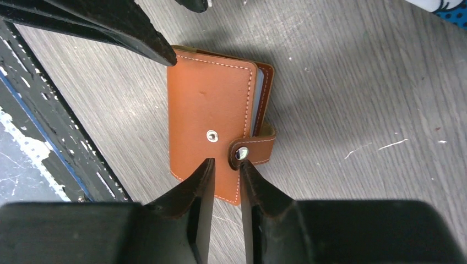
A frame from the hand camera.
From the strap at (259, 147), the jaws are off to the left as seen in the photo.
the location of the strap at (259, 147) relative to the stud at (211, 135), in camera left/right, up/down, forward/back: 3 centimeters right, 1 centimeter down and 1 centimeter back
